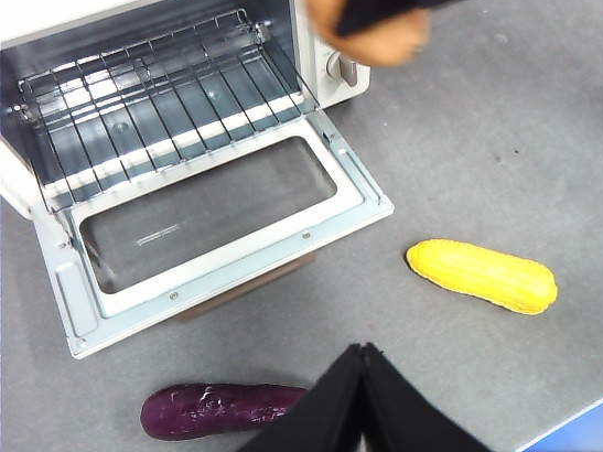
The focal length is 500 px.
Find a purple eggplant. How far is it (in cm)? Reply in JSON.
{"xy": [215, 410], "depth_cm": 38.1}
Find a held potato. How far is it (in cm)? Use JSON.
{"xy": [375, 30], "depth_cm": 24.6}
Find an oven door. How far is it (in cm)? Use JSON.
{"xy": [210, 208], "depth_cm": 51.6}
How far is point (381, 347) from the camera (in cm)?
45.1
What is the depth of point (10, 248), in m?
0.491
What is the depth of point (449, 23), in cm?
65.2
